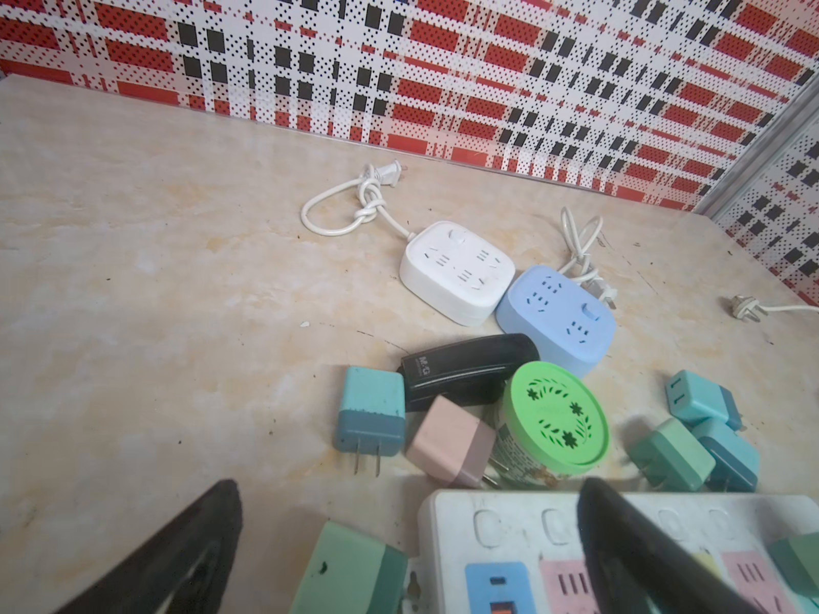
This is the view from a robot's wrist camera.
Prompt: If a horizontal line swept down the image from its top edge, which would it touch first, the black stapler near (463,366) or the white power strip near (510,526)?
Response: the black stapler

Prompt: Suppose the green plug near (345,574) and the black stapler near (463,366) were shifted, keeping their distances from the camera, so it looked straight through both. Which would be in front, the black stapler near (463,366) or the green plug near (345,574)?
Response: the green plug

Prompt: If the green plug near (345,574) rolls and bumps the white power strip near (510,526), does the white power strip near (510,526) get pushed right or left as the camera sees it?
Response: right

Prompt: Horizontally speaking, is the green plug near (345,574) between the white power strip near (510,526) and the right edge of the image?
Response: no

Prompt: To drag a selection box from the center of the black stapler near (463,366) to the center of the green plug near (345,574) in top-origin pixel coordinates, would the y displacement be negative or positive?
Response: positive

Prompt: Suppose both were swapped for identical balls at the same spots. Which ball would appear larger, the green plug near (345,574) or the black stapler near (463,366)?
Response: the green plug

